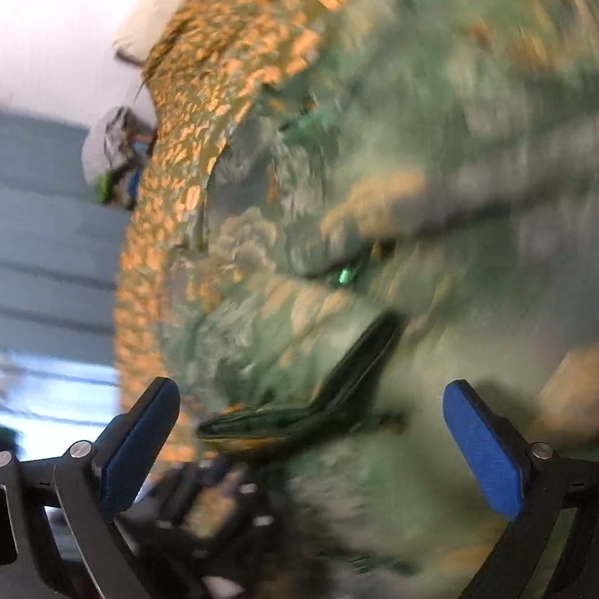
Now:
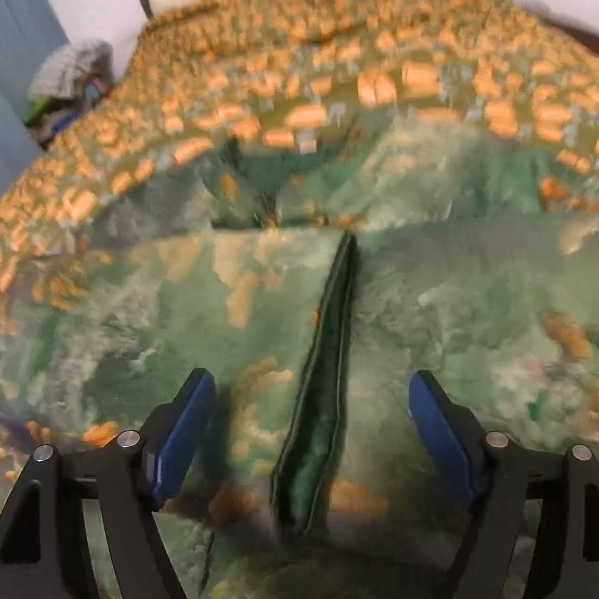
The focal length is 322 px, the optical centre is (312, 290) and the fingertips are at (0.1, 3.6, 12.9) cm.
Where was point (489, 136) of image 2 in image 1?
out of view
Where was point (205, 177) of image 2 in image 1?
[261, 113]
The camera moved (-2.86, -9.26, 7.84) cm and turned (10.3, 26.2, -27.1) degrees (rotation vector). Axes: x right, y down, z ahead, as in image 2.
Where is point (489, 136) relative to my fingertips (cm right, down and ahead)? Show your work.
Match in image 1: out of view, so can't triangulate
Depth by eye ≈ 18.7 cm
Right of the camera ≈ 12.8 cm
Down from the camera ≈ -11.1 cm
From the fingertips = (right, down, depth) − fingertips = (12.8, -11.1, 18.7) − (0.1, 3.6, 12.9) = (12.7, -14.7, 5.8) cm
Would the fingertips close on that exact spot? no
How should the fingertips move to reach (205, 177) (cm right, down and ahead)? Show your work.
Match in image 1: (261, 113)
Lens distortion: too large to triangulate
Depth by eye ≈ 24.2 cm
Right of the camera ≈ -8.7 cm
Down from the camera ≈ -9.2 cm
From the fingertips = (right, down, depth) − fingertips = (-8.7, -9.2, 24.2) − (0.1, 3.6, 12.9) = (-8.8, -12.8, 11.3) cm
Would the fingertips close on that exact spot? no
